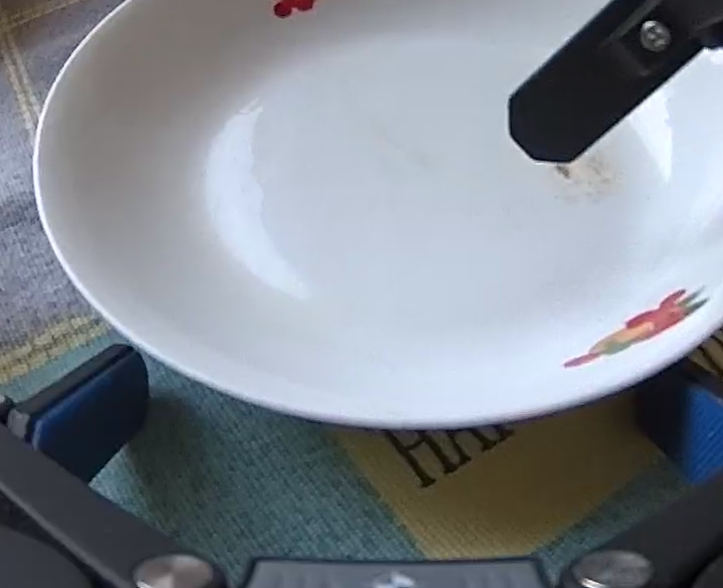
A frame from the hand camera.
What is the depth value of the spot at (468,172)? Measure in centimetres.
18.0cm.
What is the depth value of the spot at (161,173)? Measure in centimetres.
17.3cm.
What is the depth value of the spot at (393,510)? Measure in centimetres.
13.9cm.
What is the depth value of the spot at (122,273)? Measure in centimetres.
14.2cm.
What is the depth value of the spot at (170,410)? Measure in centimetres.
15.2cm.
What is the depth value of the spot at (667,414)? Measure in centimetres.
12.5cm.
